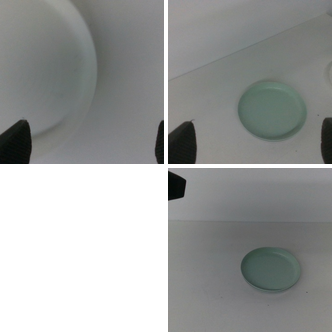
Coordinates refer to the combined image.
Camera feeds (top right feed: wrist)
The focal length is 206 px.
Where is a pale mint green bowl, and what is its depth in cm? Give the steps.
Location: (272, 111)
Endpoints: (249, 87), (294, 133)
Apparent span = √((294 − 249)² + (133 − 87)²) = 64 px
Physical span ≈ 18.5 cm
Distance = focal length × physical span / apparent span = 206 × 18.5 / 64 = 59.5 cm
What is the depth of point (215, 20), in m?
0.60
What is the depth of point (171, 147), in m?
0.09
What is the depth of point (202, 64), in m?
0.69
